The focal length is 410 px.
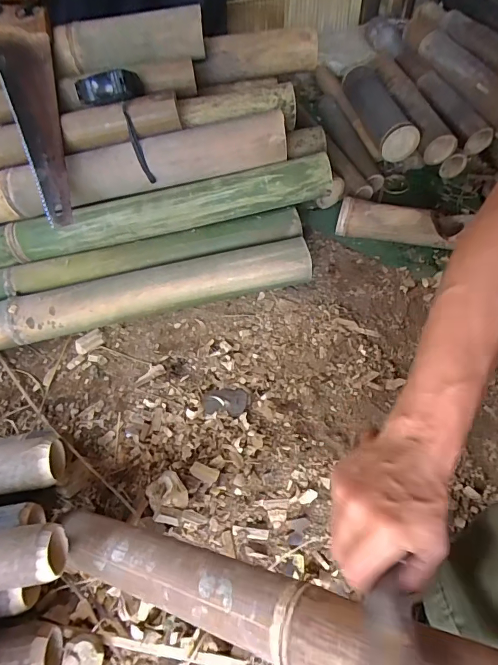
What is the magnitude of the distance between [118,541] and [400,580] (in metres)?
0.274

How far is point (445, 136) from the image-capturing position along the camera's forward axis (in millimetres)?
804

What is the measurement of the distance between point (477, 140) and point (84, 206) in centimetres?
76.7

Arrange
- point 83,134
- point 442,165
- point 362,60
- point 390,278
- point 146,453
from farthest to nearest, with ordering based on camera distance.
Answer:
point 362,60
point 442,165
point 390,278
point 83,134
point 146,453

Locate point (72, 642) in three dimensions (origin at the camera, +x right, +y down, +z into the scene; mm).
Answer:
(-194, 339, 443)

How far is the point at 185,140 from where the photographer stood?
0.646 meters

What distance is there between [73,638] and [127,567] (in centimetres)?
14.5

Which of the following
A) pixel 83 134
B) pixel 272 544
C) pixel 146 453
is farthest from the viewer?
pixel 83 134

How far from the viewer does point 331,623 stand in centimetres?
28.6

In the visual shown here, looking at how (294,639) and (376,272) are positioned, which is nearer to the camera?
(294,639)

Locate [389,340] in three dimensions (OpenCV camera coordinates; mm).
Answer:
(227, 12, 680)

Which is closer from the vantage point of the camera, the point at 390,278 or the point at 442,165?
the point at 390,278

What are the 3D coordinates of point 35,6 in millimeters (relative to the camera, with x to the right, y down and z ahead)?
(-343, -522, 643)

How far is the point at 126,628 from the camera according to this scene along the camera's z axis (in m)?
0.453

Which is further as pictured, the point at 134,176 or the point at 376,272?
the point at 376,272

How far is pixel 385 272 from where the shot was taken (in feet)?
2.497

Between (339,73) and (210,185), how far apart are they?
741mm

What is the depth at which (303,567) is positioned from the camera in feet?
1.633

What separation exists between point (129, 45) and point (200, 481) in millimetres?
702

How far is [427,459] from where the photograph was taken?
1.039 feet

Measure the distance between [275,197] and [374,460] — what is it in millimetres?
489

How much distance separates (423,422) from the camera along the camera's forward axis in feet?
1.073

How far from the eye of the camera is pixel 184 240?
0.706 meters
